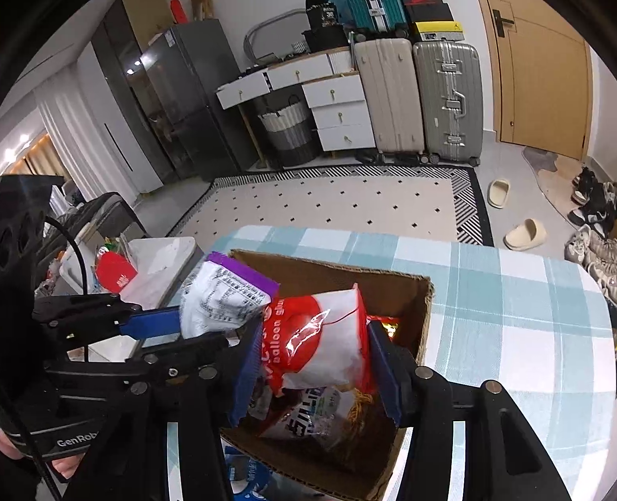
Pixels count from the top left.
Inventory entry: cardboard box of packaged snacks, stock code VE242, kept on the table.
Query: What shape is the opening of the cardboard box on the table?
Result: The opening of the box is rectangular.
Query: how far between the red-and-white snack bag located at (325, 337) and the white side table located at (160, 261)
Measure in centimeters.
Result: 73.8cm.
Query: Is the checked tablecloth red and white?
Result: No, it's light blue and white.
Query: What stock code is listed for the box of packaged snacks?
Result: VE242
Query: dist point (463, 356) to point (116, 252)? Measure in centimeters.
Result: 89.8cm.
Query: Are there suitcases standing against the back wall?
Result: Yes, there are.
